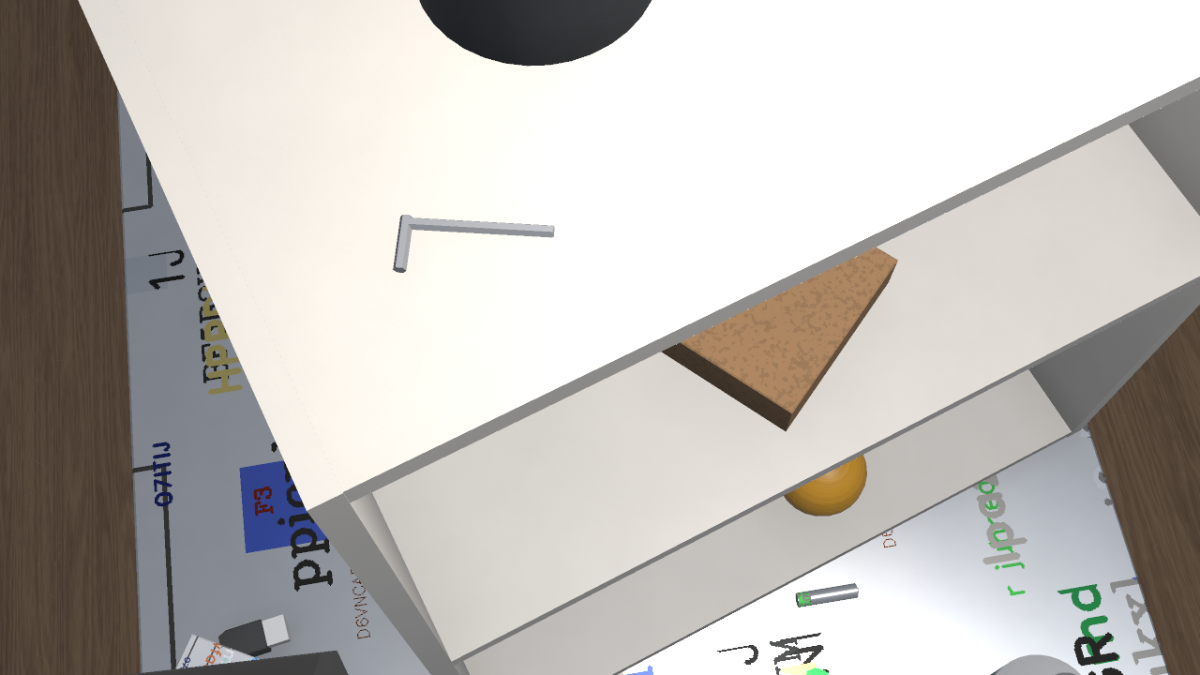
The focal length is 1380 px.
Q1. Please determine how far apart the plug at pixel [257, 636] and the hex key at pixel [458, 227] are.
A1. About 0.62m

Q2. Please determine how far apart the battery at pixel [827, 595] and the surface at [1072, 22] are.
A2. About 0.59m

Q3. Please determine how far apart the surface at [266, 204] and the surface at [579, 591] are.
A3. About 0.31m

